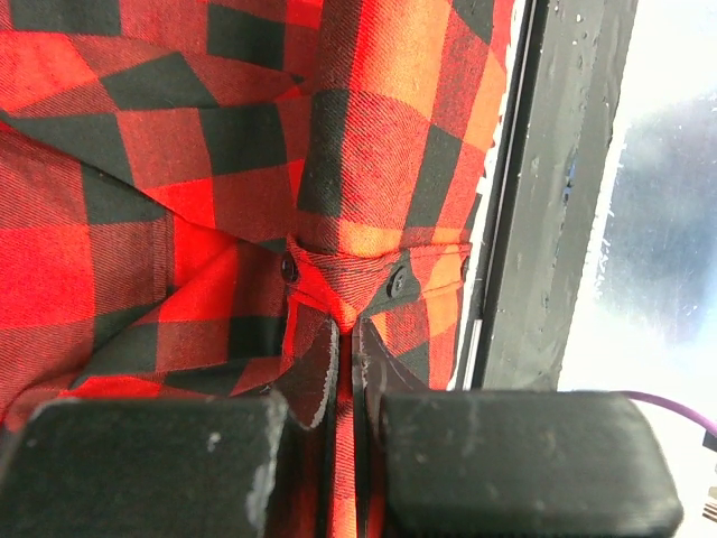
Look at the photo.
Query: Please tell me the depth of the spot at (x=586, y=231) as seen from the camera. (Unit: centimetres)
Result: 39.3
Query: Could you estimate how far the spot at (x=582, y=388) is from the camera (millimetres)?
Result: 441
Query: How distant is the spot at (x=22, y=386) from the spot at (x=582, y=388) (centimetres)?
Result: 45.3
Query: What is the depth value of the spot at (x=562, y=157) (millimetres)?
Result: 358
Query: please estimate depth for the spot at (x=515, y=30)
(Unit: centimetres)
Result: 31.0
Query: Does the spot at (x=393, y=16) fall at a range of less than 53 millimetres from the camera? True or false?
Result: false
